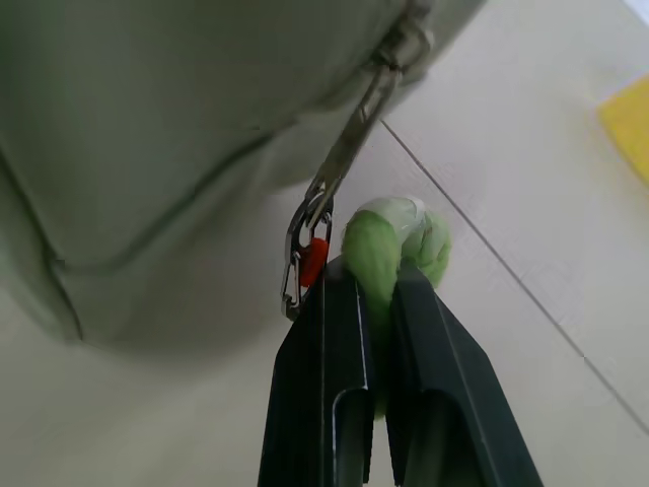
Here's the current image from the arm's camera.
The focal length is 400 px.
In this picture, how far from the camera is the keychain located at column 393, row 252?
7.7 centimetres
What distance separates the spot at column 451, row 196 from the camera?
22.2 centimetres
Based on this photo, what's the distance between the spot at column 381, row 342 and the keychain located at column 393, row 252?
1.8 centimetres
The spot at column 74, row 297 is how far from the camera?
11.4 centimetres
